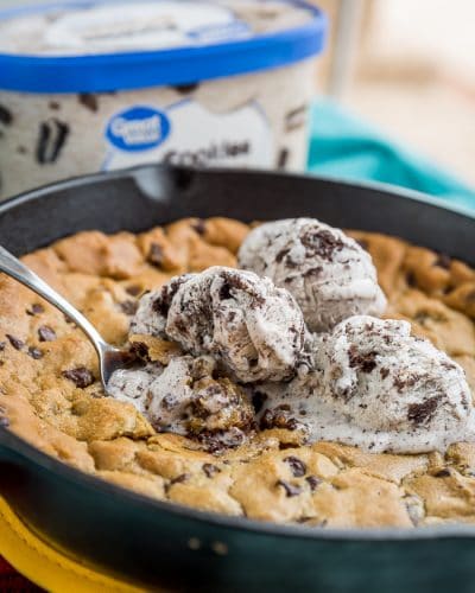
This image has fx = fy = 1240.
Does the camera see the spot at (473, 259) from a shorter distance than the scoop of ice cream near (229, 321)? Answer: No.
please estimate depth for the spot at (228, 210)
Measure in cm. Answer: About 59.4 cm.
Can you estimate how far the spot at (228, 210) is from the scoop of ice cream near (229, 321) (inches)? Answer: About 5.7 in.
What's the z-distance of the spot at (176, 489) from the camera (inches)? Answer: About 16.6 in.
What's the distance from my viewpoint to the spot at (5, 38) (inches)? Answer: About 23.9 in.
